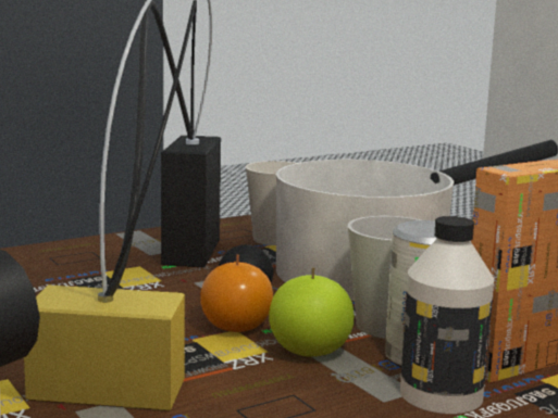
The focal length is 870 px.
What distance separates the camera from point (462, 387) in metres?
0.689

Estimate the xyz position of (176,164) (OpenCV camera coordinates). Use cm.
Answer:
(-11.7, -5.1, 99.4)

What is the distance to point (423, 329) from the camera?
2.249 feet

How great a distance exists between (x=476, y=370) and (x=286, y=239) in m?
0.326

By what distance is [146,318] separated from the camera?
26.05 inches

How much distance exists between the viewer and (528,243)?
0.734 meters

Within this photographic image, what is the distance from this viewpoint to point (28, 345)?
1.761 ft

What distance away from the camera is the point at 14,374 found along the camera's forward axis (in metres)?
0.735

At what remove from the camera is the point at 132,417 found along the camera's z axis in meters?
0.669

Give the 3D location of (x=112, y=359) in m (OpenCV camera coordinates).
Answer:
(-0.129, 0.117, 0.673)

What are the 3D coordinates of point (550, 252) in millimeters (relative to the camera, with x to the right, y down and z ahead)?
(232, 37, 751)

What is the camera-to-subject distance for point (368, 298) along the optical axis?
2.723ft

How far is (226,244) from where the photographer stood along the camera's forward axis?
1.117m
